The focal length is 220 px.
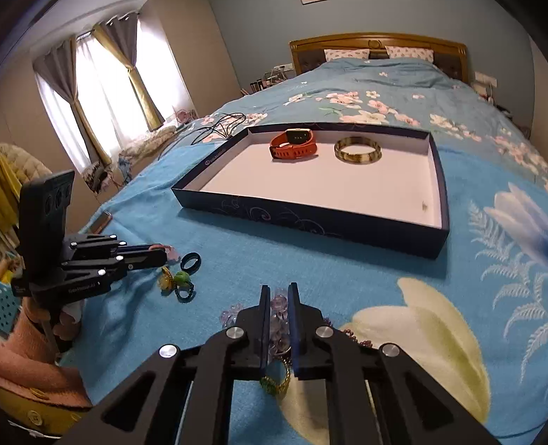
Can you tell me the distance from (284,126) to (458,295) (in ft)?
1.049

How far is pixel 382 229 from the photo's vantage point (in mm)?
137

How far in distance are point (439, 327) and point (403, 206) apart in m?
0.114

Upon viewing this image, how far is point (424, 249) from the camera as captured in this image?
126 millimetres

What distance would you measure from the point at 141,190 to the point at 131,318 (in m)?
0.297

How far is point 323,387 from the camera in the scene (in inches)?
3.64

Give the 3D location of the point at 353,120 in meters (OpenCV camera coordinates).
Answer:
(0.198, -0.260, 0.475)

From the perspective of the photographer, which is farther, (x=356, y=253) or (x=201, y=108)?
(x=201, y=108)

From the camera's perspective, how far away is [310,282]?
5.78 inches

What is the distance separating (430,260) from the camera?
0.128 meters

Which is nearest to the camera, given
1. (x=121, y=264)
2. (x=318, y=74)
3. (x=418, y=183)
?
(x=121, y=264)

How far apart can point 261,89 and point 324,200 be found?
97.49 inches

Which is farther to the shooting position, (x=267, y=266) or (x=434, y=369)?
(x=267, y=266)

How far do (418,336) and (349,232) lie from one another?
0.091 meters

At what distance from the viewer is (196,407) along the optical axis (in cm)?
3.9

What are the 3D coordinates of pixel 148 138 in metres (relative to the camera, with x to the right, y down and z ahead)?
(-1.308, -0.899, 1.863)

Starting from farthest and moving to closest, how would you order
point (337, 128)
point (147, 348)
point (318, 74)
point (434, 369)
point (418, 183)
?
1. point (318, 74)
2. point (337, 128)
3. point (418, 183)
4. point (147, 348)
5. point (434, 369)

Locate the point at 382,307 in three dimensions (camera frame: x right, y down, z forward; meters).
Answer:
(0.069, 0.053, 0.117)

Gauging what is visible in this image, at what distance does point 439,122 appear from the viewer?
0.515 metres

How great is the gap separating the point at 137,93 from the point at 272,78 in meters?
1.590

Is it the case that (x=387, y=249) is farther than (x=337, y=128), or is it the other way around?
(x=337, y=128)

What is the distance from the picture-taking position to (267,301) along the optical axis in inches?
4.04

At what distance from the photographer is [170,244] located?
224mm
